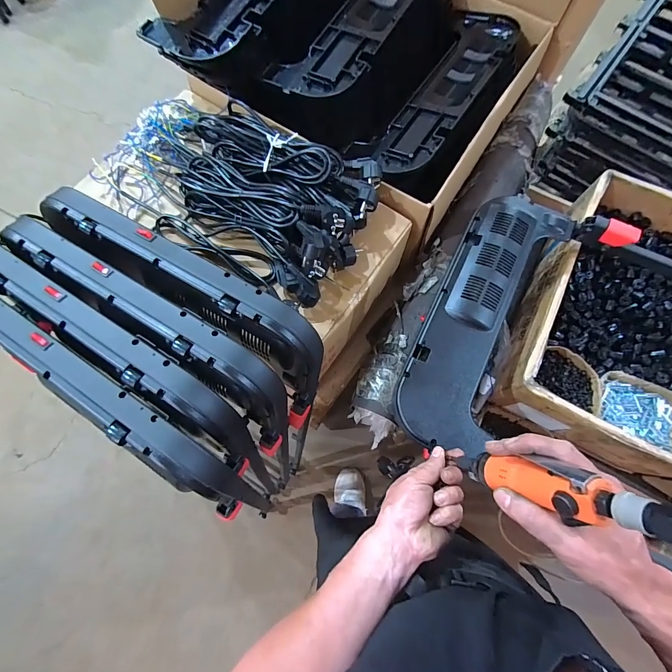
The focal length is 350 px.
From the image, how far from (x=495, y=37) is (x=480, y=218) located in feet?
1.34

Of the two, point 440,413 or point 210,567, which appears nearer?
point 440,413

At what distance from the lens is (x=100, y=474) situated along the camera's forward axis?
138.2 centimetres

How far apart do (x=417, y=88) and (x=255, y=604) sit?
5.221ft

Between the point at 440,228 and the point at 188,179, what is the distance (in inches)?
18.96

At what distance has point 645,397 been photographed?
71.2 cm

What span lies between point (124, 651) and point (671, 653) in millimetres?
1613

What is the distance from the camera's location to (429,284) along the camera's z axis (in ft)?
2.11

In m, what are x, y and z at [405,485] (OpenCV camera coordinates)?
(0.089, 0.191, 0.446)

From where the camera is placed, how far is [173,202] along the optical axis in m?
0.63

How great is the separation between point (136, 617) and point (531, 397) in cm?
153.1

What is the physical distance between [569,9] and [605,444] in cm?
85.7

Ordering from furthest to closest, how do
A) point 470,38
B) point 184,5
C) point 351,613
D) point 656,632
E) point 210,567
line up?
point 210,567
point 470,38
point 184,5
point 351,613
point 656,632

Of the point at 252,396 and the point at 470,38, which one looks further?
the point at 470,38

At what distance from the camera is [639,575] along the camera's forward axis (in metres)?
0.29

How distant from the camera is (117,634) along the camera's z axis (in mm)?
1236

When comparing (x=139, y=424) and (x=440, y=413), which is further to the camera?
(x=440, y=413)

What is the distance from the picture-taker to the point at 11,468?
4.383 feet

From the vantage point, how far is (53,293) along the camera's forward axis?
443 millimetres

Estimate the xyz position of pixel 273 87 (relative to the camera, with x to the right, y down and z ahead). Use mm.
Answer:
(-111, -443, 622)

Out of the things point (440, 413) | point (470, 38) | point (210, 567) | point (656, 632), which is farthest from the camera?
point (210, 567)

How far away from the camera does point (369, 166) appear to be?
56.1 cm

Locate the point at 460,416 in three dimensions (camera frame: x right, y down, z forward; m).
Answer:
(0.188, 0.122, 0.528)
